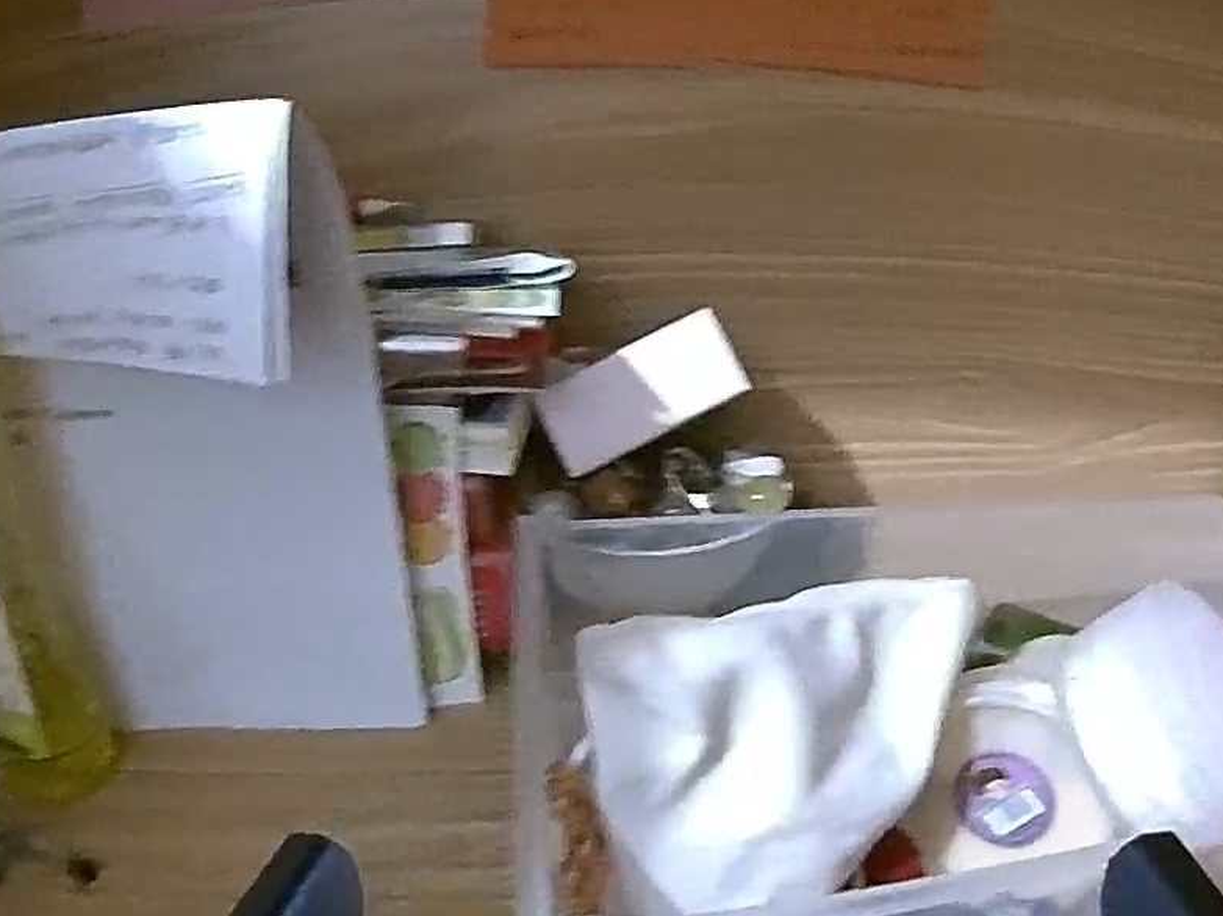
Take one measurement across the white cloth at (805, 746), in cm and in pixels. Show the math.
Physical size ≈ 8.3 cm
Endpoints: (584, 776), (941, 729)
Apparent size = √((941 − 584)² + (776 − 729)²) = 360 px
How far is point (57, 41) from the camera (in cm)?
28.0
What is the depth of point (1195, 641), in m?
0.215
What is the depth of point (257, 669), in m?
0.302
